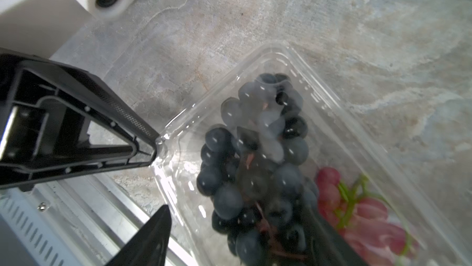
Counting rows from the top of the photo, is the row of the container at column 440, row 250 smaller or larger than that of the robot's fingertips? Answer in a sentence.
The row number is larger for the container at column 440, row 250.
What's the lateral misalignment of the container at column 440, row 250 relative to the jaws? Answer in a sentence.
The off-center distance of the container at column 440, row 250 from the gripper centerline is 17 centimetres to the right.
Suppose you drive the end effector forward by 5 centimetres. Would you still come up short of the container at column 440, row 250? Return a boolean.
False
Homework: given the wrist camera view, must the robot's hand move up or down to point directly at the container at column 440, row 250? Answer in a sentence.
To face the container at column 440, row 250 head-on, the arm should shift in its camera frame down.
